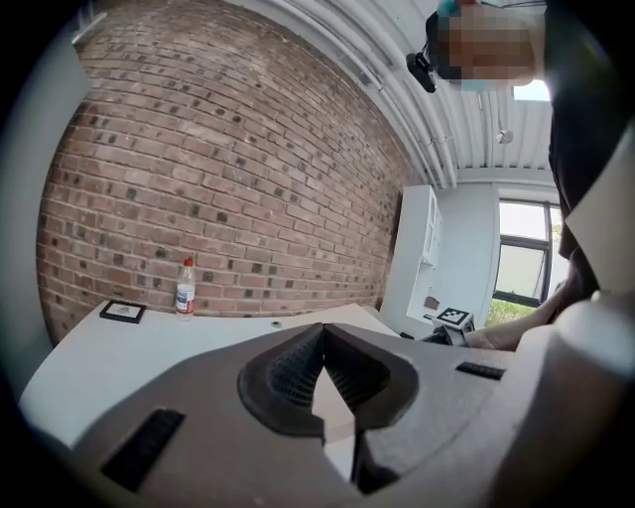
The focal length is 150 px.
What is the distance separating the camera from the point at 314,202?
2.495 feet

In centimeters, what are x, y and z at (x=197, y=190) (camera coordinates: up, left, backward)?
(22.8, 44.2, -43.7)

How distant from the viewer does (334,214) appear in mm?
863

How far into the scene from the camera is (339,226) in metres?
0.902

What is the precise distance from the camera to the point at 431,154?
1313mm

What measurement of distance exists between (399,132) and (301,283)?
185.0 centimetres

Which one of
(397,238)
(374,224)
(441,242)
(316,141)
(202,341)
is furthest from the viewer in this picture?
(441,242)

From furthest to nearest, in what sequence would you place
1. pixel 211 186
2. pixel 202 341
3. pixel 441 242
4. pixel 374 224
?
1. pixel 441 242
2. pixel 374 224
3. pixel 211 186
4. pixel 202 341

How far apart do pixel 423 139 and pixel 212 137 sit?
185.9 cm

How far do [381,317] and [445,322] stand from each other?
1.168 metres

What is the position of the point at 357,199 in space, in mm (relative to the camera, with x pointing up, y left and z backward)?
(358, -263, -972)

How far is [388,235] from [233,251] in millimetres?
1245

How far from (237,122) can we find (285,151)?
9.77 inches

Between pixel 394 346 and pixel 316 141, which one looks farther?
pixel 316 141

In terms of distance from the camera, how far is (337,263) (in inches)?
36.71

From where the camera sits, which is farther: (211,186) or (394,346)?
(211,186)

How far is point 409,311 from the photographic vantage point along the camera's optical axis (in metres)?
1.172

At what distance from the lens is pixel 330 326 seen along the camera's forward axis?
10.0 centimetres

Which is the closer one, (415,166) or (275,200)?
(275,200)

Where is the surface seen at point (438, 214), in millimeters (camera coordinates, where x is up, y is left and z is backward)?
(429, -1361, -1423)

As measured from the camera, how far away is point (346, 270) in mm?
997

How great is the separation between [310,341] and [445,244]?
8.168 ft

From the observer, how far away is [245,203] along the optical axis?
1.831ft
